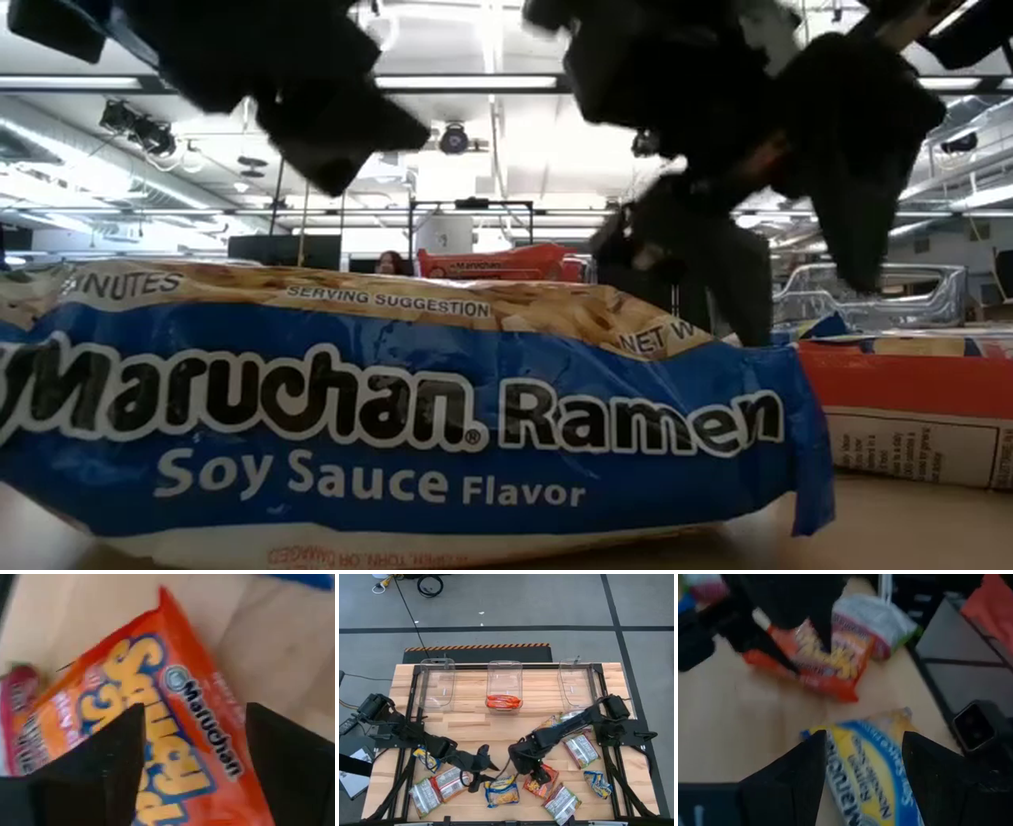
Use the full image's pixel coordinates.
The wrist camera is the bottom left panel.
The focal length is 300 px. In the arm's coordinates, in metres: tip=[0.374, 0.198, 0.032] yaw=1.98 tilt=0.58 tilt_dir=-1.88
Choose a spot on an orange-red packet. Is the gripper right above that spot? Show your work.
Orange-red packet: at (182, 743)
Spot straight below the gripper: (199, 712)
Offset right in the image ≈ -0.006 m
Offset up in the image ≈ -0.012 m
Image right, in the arm's axes = (cos(yaw), sin(yaw)) = (cos(1.98), sin(1.98)) = (-0.398, 0.917)
Image up, in the arm's axes = (-sin(yaw), cos(yaw)) = (-0.917, -0.398)
Move = offset right × image right + offset up × image up = -0.006 × (-0.398, 0.917) + (-0.012) × (-0.917, -0.398) = (0.013, -0.001) m
New position = tip + move = (0.374, 0.198) + (0.013, -0.001) = (0.387, 0.197) m
Distance to move = √(0.013² + (-0.001)²) = 0.013 m
Lined up (within 0.02 m)? 0.013 < 0.02, so yes
